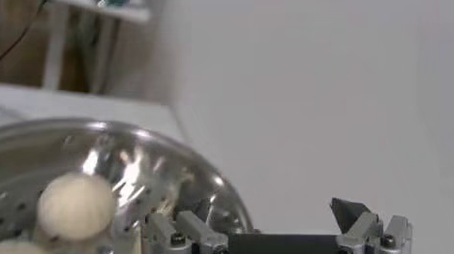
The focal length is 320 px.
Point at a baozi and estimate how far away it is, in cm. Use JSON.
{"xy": [75, 207], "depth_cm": 32.0}
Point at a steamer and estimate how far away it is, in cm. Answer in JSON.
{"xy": [1, 145], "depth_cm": 31.8}
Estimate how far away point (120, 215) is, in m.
0.376
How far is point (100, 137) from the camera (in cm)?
39.8
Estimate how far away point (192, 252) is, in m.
0.147
